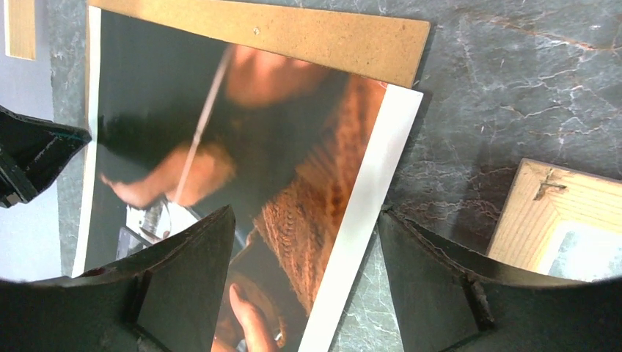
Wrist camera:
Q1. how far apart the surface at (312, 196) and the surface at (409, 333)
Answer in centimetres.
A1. 8.8 centimeters

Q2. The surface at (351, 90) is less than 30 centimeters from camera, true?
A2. yes

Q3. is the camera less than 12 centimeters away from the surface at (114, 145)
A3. no

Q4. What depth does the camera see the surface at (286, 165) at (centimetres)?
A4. 18.3 centimeters

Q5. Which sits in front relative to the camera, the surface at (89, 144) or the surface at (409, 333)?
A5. the surface at (409, 333)

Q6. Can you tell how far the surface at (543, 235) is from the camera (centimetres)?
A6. 10.3 centimeters

